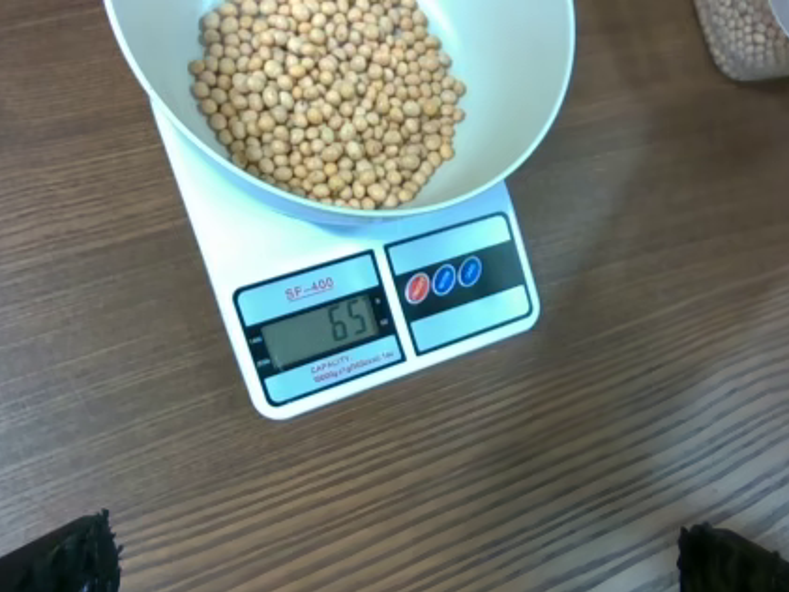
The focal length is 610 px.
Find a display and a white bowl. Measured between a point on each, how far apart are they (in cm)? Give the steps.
Display: pixel (327, 328), depth ≈ 28.2 cm
White bowl: pixel (506, 36), depth ≈ 26.8 cm
Offset in the image plane ≈ 15.3 cm
Depth offset = 28.2 - 26.8 = 1.4 cm
Total distance = sqrt(offset in the image plane^2 + depth offset^2) = sqrt(15.3^2 + 1.4^2) = 15.4 cm
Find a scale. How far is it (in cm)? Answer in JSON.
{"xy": [357, 302], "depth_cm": 28.6}
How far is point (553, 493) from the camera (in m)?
0.325
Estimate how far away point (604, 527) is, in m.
0.331
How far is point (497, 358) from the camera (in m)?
0.323
